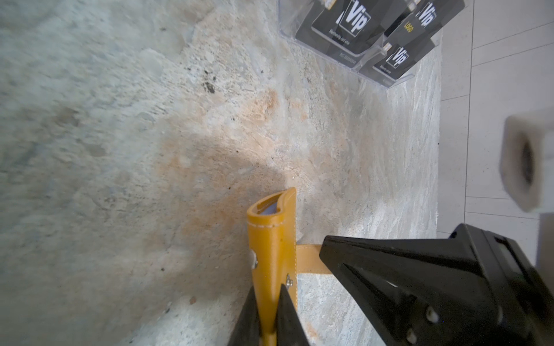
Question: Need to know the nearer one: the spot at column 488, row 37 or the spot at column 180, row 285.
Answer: The spot at column 180, row 285 is closer.

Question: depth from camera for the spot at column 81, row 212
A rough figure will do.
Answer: About 72 mm.

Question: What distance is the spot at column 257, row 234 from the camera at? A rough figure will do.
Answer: The camera is 74 mm from the spot at column 257, row 234.

